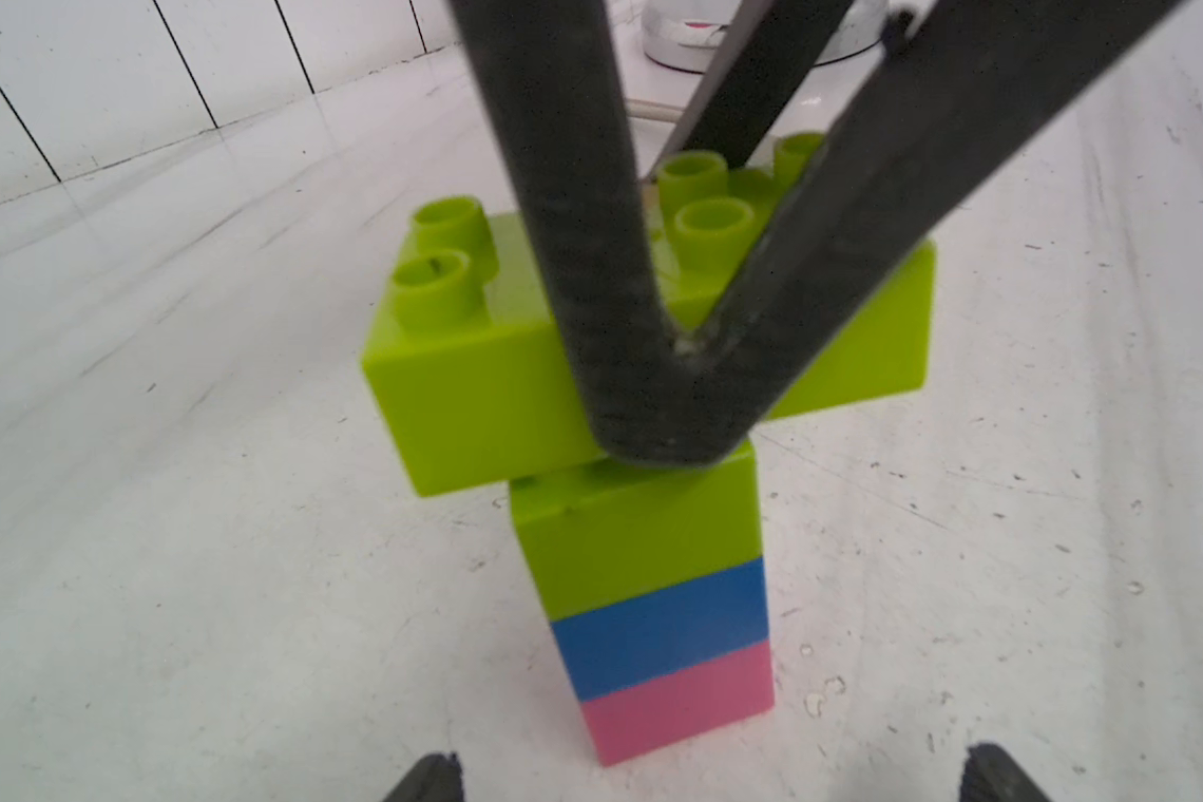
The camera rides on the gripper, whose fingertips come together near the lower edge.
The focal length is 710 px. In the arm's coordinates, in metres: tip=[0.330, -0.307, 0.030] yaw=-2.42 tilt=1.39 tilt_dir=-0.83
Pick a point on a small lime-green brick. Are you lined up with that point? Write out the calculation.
Small lime-green brick: pixel (633, 524)
Going straight down, the gripper lands at: (696, 775)
Offset right in the image ≈ -0.004 m
Offset up in the image ≈ 0.013 m
Image right, in the arm's axes = (cos(yaw), sin(yaw)) = (cos(-2.42), sin(-2.42)) = (-0.751, -0.661)
Image up, in the arm's axes = (-sin(yaw), cos(yaw)) = (0.661, -0.751)
Move = offset right * image right + offset up * image up = -0.004 * (-0.751, -0.661) + 0.013 * (0.661, -0.751) = (0.012, -0.007) m
Target = tip + move = (0.330, -0.307) + (0.012, -0.007) = (0.342, -0.314) m
Length of the move = sqrt(0.012^2 + (-0.007)^2) = 0.014 m
Lined up (within 0.02 m)? 0.014 < 0.02, so yes
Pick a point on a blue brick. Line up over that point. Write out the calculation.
Blue brick: pixel (660, 627)
Going straight down, the gripper lands at: (696, 775)
Offset right in the image ≈ -0.004 m
Offset up in the image ≈ 0.014 m
Image right, in the arm's axes = (cos(yaw), sin(yaw)) = (cos(-2.42), sin(-2.42)) = (-0.751, -0.661)
Image up, in the arm's axes = (-sin(yaw), cos(yaw)) = (0.661, -0.751)
Move = offset right * image right + offset up * image up = -0.004 * (-0.751, -0.661) + 0.014 * (0.661, -0.751) = (0.012, -0.008) m
Target = tip + move = (0.330, -0.307) + (0.012, -0.008) = (0.342, -0.315) m
Length of the move = sqrt(0.012^2 + (-0.008)^2) = 0.014 m
Lined up already (within 0.02 m)? 0.014 < 0.02, so yes
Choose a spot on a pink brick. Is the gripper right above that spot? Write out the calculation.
Pink brick: pixel (676, 704)
Going straight down, the gripper lands at: (696, 775)
Offset right in the image ≈ -0.004 m
Offset up in the image ≈ 0.014 m
Image right, in the arm's axes = (cos(yaw), sin(yaw)) = (cos(-2.42), sin(-2.42)) = (-0.751, -0.661)
Image up, in the arm's axes = (-sin(yaw), cos(yaw)) = (0.661, -0.751)
Move = offset right * image right + offset up * image up = -0.004 * (-0.751, -0.661) + 0.014 * (0.661, -0.751) = (0.012, -0.008) m
Target = tip + move = (0.330, -0.307) + (0.012, -0.008) = (0.342, -0.315) m
Length of the move = sqrt(0.012^2 + (-0.008)^2) = 0.014 m
Lined up (within 0.02 m)? 0.014 < 0.02, so yes
